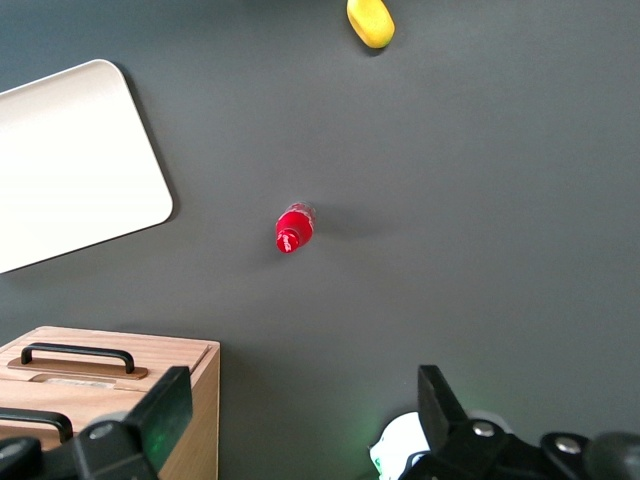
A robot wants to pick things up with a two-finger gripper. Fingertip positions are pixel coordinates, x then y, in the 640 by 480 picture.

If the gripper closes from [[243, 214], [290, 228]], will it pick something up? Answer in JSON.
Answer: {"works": false, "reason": "finger_hits_object"}

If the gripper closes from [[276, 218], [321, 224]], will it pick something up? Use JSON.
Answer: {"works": false, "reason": "slips"}

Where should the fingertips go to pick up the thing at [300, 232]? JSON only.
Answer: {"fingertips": [[268, 231], [313, 236]]}

